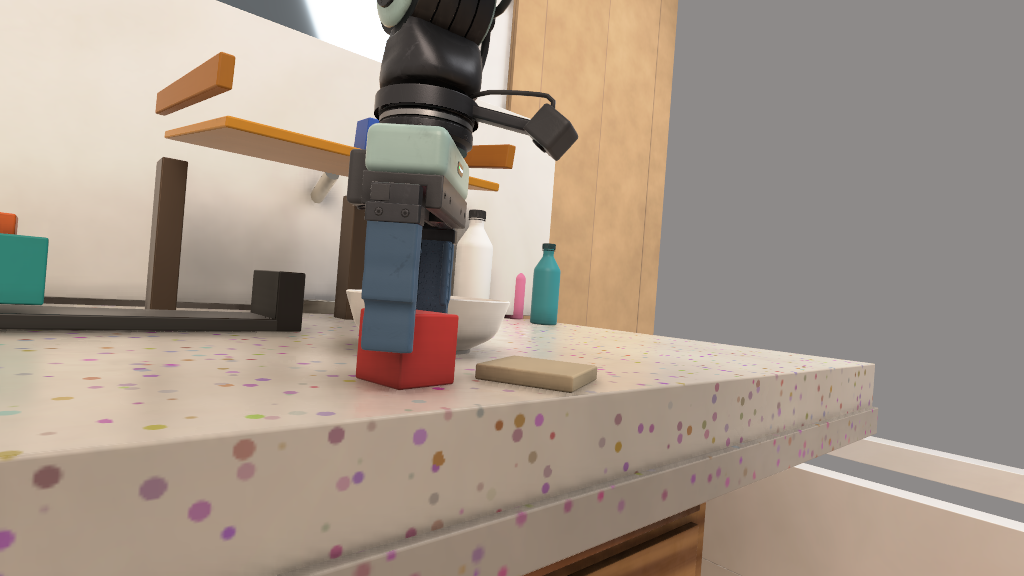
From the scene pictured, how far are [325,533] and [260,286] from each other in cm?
46.5

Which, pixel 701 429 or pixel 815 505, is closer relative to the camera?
pixel 701 429

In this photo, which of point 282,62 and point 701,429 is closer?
point 701,429

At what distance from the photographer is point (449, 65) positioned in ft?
1.077

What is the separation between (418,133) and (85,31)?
0.754m

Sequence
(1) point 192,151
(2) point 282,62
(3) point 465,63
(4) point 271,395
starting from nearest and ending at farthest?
(4) point 271,395 < (3) point 465,63 < (1) point 192,151 < (2) point 282,62

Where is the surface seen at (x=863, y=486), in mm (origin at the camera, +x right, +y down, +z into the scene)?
(773, 437, 1165)

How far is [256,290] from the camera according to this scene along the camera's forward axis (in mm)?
651

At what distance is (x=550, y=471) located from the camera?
344 mm

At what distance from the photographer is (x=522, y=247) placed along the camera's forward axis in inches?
51.82

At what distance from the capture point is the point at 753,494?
4.395ft

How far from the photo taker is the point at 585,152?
5.919 feet

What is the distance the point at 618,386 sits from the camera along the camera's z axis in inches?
16.09

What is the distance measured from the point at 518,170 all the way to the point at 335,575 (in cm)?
113.9

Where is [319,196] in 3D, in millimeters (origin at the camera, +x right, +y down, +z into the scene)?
(-349, -166, 959)

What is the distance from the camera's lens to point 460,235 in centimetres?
119.1

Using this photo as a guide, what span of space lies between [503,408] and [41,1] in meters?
0.880

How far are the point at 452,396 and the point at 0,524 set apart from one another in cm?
20.0

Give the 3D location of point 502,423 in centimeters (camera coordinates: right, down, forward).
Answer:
(-0.6, 8.0, 31.4)

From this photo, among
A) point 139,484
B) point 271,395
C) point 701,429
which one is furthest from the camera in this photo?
point 701,429

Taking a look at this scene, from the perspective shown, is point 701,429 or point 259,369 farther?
point 701,429

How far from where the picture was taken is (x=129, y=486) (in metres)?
0.195

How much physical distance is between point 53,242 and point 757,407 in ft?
3.049
